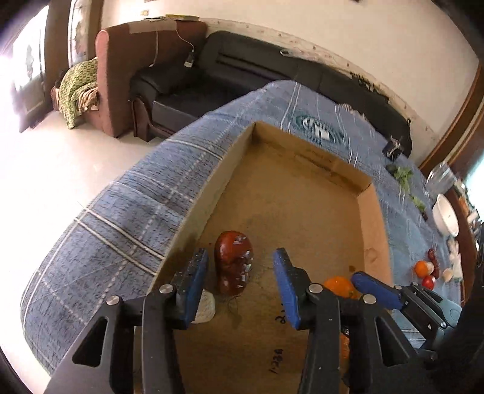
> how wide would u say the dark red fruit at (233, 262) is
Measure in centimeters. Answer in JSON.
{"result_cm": 2.5}
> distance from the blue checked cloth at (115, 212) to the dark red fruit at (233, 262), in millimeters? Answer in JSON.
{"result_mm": 116}
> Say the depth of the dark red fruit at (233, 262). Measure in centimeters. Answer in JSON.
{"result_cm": 11.2}
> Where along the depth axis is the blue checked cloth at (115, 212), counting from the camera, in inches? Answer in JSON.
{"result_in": 5.5}
